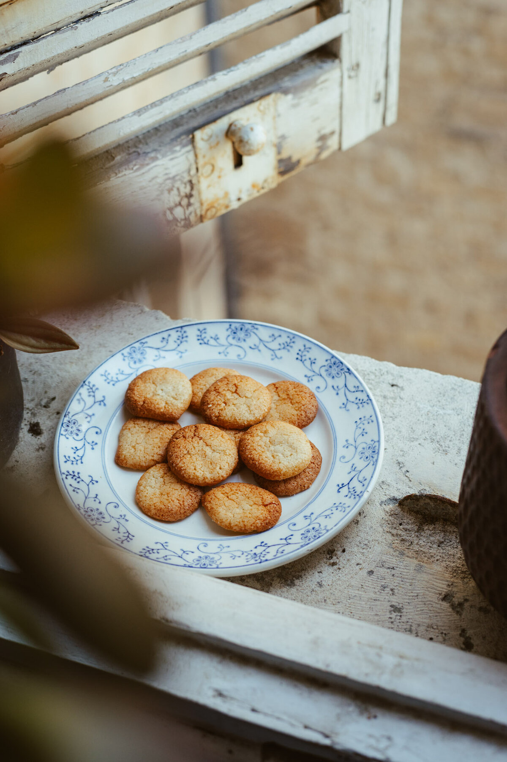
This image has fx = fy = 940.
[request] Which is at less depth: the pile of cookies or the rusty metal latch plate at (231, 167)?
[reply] The pile of cookies
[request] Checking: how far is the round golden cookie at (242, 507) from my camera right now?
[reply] Approx. 663 mm
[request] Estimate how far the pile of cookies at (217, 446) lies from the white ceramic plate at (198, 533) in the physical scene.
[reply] Approx. 65 mm
